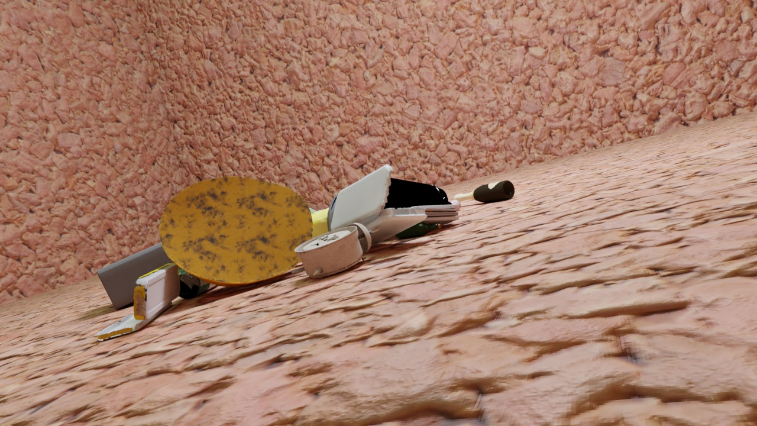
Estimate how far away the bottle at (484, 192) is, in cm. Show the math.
Opposite edges: (454, 198), (514, 186)
Actual span ≈ 15.5 cm
Span in the image = sqrt((514 - 454)^2 + (198 - 186)^2) = 61 px
Focal length ≈ 540 px
Depth = focal length * actual span / span in the image = 540 * 15.5 / 61 = 137.2 cm
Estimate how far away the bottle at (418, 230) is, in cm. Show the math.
Opposite edges: (395, 236), (440, 226)
Actual span ≈ 8.7 cm
Span in the image = sqrt((440 - 395)^2 + (236 - 226)^2) = 46 px
Depth = focal length * actual span / span in the image = 540 * 8.7 / 46 = 102.1 cm
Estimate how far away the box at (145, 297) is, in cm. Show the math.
Opposite edges: (96, 337), (178, 271)
Actual span ≈ 16.8 cm
Span in the image = sqrt((178 - 96)^2 + (337 - 271)^2) = 105 px
Depth = focal length * actual span / span in the image = 540 * 16.8 / 105 = 86.4 cm
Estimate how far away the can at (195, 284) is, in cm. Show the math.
Opposite edges: (179, 285), (211, 285)
Actual span ≈ 5.9 cm
Span in the image = 211 - 179 = 32 px
Depth = focal length * actual span / span in the image = 540 * 5.9 / 32 = 99.6 cm
